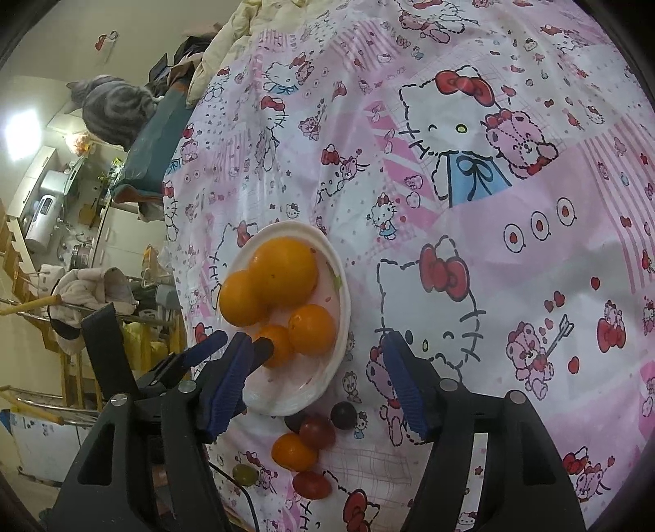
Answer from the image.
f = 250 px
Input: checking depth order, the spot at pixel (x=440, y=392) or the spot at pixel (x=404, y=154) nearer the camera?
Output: The spot at pixel (x=440, y=392)
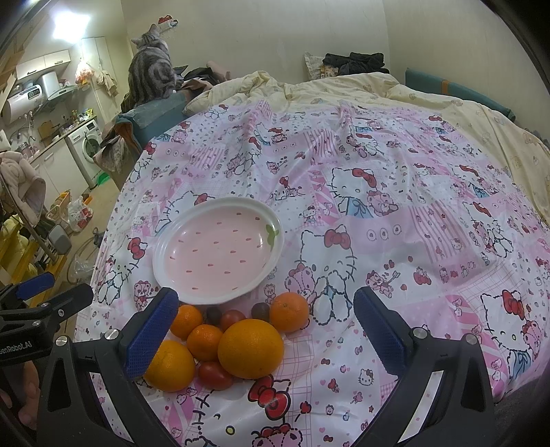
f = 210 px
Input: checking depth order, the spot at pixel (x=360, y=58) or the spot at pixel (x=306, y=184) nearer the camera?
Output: The spot at pixel (x=306, y=184)
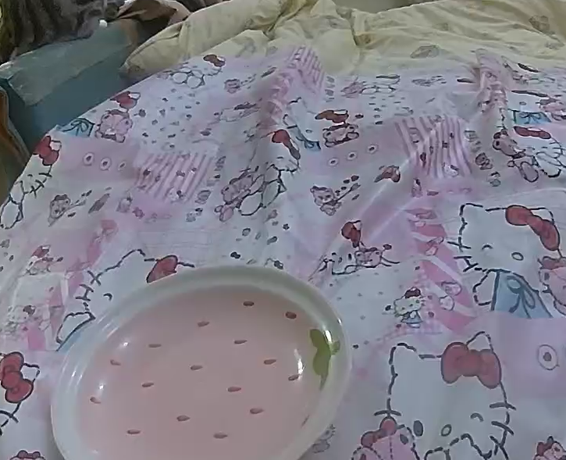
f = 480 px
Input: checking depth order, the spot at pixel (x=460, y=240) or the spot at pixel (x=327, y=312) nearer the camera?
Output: The spot at pixel (x=327, y=312)
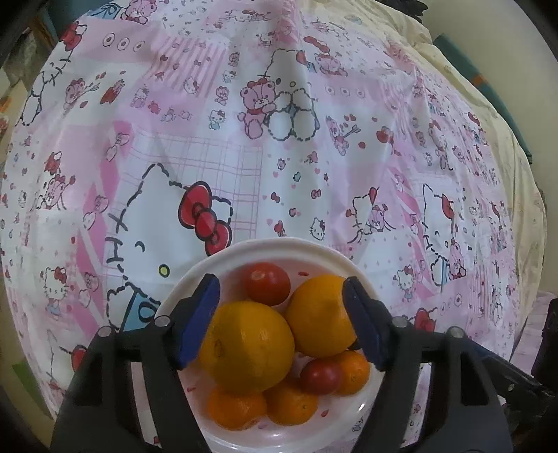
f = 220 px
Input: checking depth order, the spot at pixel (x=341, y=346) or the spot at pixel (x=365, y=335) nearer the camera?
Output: The spot at pixel (x=365, y=335)
